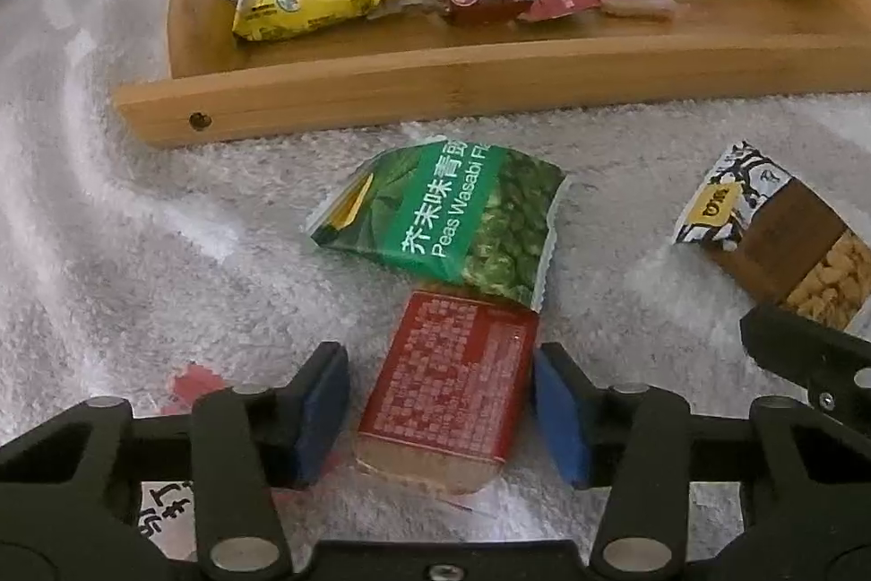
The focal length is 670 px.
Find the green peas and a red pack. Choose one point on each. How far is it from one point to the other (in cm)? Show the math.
Green peas: at (450, 217), depth ≈ 18.2 cm
Red pack: at (450, 387), depth ≈ 15.5 cm
Difference in the image plane ≈ 4.0 cm
Depth difference = 18.2 - 15.5 = 2.7 cm
Total distance = √(difference in the image plane² + depth difference²) = √(4.0² + 2.7²) = 4.8 cm
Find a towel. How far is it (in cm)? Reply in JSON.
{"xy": [2, 208], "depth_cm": 22.1}
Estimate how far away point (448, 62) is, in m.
0.222
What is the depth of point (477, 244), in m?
0.176
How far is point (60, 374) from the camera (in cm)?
16.8
